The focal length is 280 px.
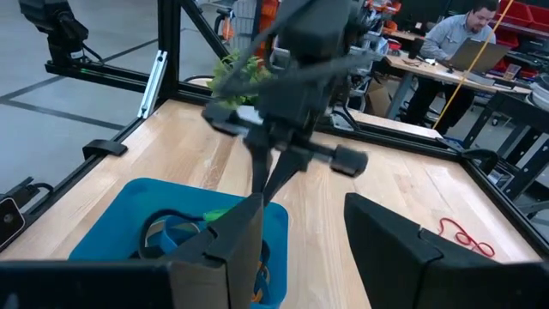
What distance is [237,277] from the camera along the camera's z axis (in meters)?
0.067

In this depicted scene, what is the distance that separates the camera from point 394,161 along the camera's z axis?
2.003 ft

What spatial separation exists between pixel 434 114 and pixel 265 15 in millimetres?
1739

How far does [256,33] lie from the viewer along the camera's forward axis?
237.0 cm

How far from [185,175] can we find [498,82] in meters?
2.544

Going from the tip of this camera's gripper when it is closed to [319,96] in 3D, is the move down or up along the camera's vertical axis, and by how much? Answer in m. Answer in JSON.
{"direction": "up", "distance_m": 0.069}

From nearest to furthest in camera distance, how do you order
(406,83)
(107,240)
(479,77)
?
1. (107,240)
2. (479,77)
3. (406,83)

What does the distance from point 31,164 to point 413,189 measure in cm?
176.2

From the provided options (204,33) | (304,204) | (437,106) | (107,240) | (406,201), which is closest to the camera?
(107,240)

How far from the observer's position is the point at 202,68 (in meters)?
2.877

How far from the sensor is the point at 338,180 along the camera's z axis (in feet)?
1.670

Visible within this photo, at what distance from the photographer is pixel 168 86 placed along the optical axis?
62.0 cm

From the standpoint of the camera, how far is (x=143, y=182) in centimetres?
31.9

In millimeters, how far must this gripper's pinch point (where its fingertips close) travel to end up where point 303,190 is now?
359

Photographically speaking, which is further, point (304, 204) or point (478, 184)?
point (478, 184)

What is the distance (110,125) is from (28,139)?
42.0 centimetres

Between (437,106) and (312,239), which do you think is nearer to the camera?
(312,239)

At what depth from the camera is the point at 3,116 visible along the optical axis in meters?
1.696

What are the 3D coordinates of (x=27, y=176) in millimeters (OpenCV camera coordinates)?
(-1219, 99, 1353)

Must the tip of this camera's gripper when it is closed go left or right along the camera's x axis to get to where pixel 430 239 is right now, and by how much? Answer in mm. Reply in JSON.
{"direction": "right", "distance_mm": 27}

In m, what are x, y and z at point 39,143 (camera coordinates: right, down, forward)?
(-1.336, -0.070, 1.558)

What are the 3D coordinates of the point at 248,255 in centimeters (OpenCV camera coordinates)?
(-0.8, 2.8, 7.9)

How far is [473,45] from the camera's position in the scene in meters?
2.120

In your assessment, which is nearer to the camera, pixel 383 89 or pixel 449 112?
pixel 449 112

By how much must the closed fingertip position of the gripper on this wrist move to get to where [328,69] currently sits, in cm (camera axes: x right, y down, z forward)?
(3.3, -9.1, 12.2)

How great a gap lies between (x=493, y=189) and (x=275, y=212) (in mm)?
513

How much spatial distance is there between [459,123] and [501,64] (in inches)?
23.40
